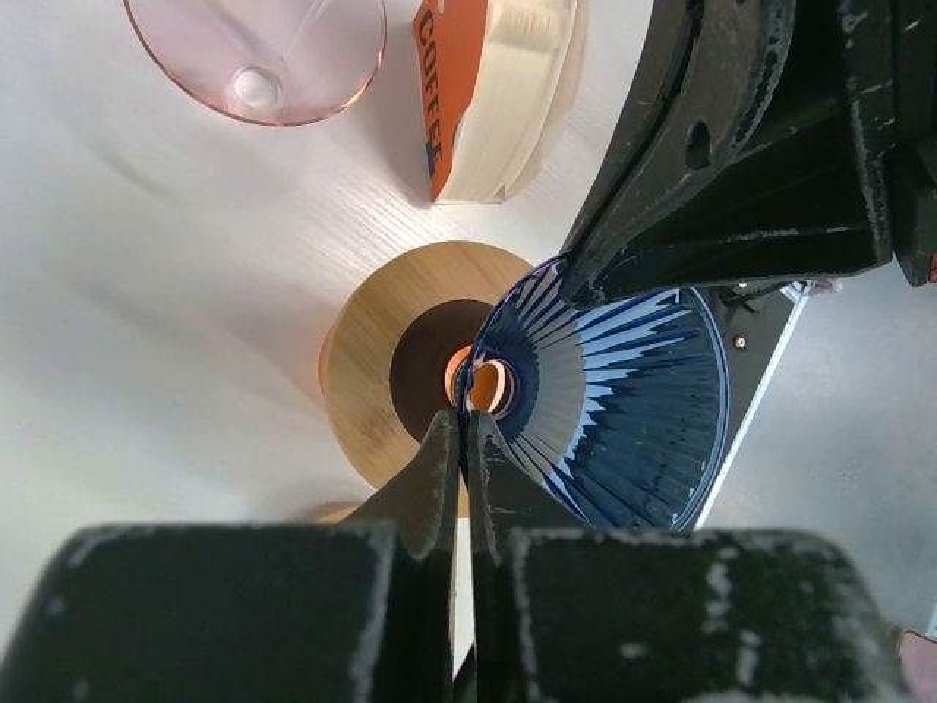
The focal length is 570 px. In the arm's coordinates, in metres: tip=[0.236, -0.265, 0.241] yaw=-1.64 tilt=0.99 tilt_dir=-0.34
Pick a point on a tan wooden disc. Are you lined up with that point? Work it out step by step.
Tan wooden disc: pixel (368, 353)
Where the gripper would land, going straight down: (384, 410)
Offset right in the picture ≈ -0.008 m
Offset up in the picture ≈ 0.024 m
Picture right, in the arm's axes = (cos(yaw), sin(yaw)) = (cos(-1.64), sin(-1.64)) = (-0.069, -0.998)
Picture up, in the arm's axes = (-sin(yaw), cos(yaw)) = (0.998, -0.069)
Move = offset right × picture right + offset up × picture up = -0.008 × (-0.069, -0.998) + 0.024 × (0.998, -0.069) = (0.025, 0.006) m
Target = tip + move = (0.236, -0.265) + (0.025, 0.006) = (0.261, -0.259) m
Distance to move = √(0.025² + 0.006²) = 0.026 m
Lined up (within 0.02 m)? 0.026 ≥ 0.02, so no
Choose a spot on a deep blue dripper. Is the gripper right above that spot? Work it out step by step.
Deep blue dripper: pixel (630, 397)
Where the gripper would land, going straight down: (384, 410)
Offset right in the picture ≈ 0.066 m
Offset up in the picture ≈ 0.006 m
Picture right, in the arm's axes = (cos(yaw), sin(yaw)) = (cos(-1.64), sin(-1.64)) = (-0.069, -0.998)
Picture up, in the arm's axes = (-sin(yaw), cos(yaw)) = (0.998, -0.069)
Move = offset right × picture right + offset up × picture up = 0.066 × (-0.069, -0.998) + 0.006 × (0.998, -0.069) = (0.001, -0.066) m
Target = tip + move = (0.236, -0.265) + (0.001, -0.066) = (0.237, -0.331) m
Distance to move = √(0.001² + (-0.066)²) = 0.066 m
Lined up (within 0.02 m)? 0.066 ≥ 0.02, so no
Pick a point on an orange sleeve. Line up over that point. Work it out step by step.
Orange sleeve: pixel (441, 88)
Where the gripper would land, going straight down: (384, 410)
Offset right in the picture ≈ 0.056 m
Offset up in the picture ≈ 0.194 m
Picture right, in the arm's axes = (cos(yaw), sin(yaw)) = (cos(-1.64), sin(-1.64)) = (-0.069, -0.998)
Picture up, in the arm's axes = (-sin(yaw), cos(yaw)) = (0.998, -0.069)
Move = offset right × picture right + offset up × picture up = 0.056 × (-0.069, -0.998) + 0.194 × (0.998, -0.069) = (0.190, -0.069) m
Target = tip + move = (0.236, -0.265) + (0.190, -0.069) = (0.426, -0.334) m
Distance to move = √(0.190² + (-0.069)²) = 0.202 m
Lined up already (within 0.02 m)? 0.202 ≥ 0.02, so no
